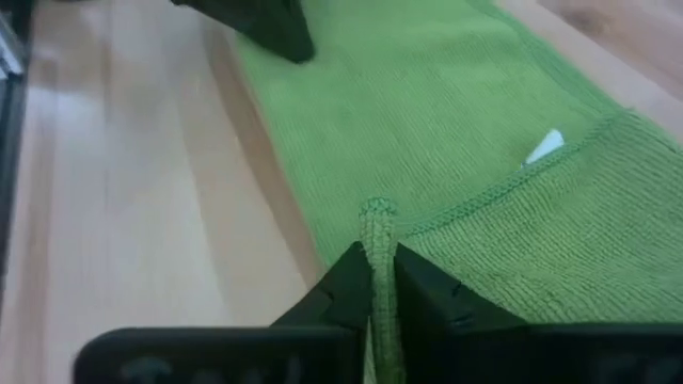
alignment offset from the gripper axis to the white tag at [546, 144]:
Right 7.4 cm, up 2.4 cm
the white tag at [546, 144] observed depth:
14.3 cm
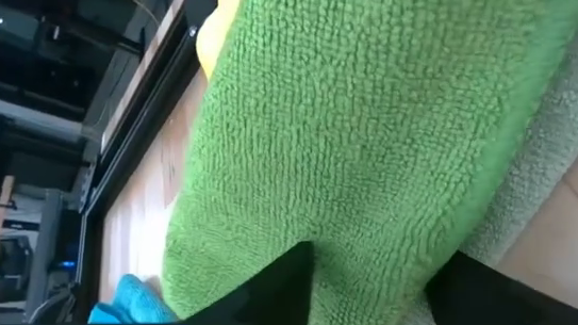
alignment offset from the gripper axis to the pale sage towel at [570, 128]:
Right 5.7 cm, up 4.0 cm
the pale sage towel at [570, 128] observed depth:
9.6 cm
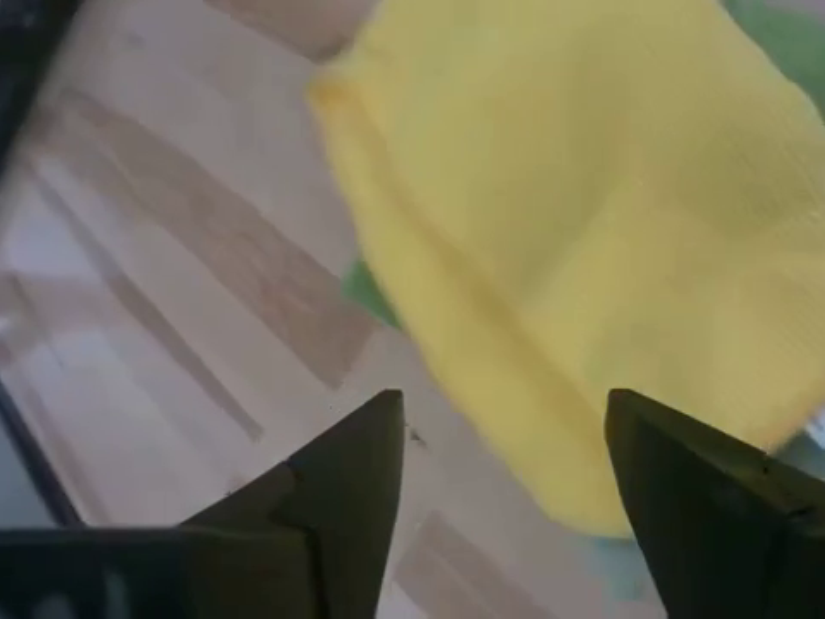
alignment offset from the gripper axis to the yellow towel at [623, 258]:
Right 4.3 cm, up 1.0 cm
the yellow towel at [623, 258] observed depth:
17.3 cm
